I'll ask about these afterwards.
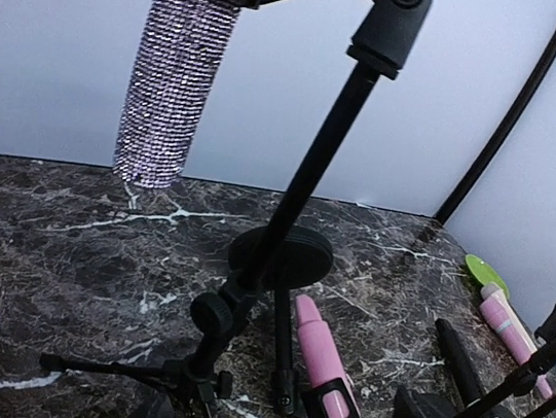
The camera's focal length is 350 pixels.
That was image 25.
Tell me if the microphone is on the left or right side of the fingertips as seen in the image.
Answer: left
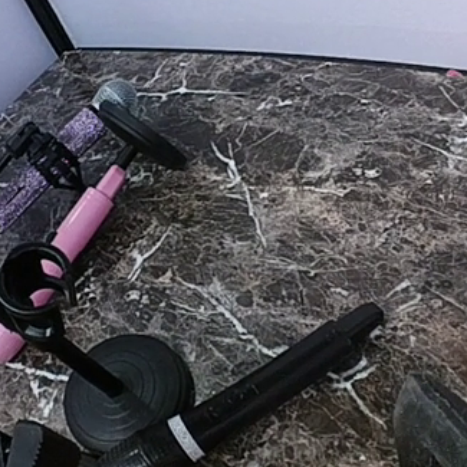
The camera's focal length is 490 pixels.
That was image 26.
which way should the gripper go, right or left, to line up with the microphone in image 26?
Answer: left
